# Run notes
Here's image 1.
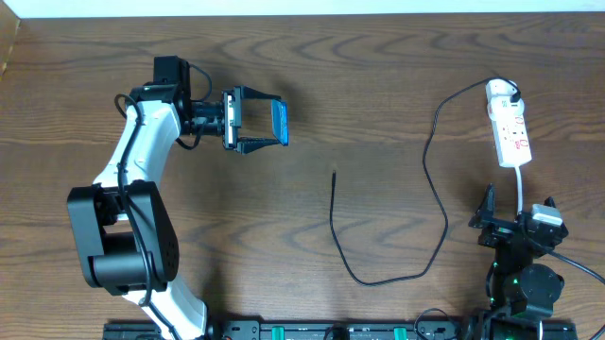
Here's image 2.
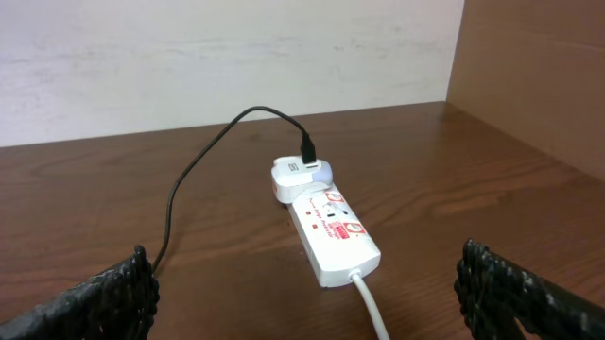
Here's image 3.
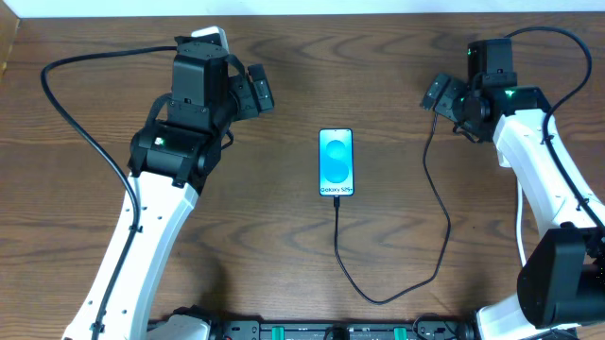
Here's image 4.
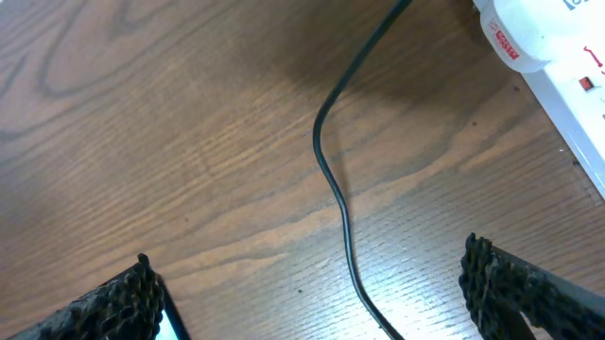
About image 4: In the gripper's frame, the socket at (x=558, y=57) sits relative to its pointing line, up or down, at 2.3 inches up.
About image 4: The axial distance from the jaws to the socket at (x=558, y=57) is 3.3 inches.
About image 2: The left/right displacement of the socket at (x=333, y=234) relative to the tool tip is 1.3 inches right.
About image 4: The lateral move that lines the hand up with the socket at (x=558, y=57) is 4.9 inches right.
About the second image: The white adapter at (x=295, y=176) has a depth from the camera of 13.4 inches.
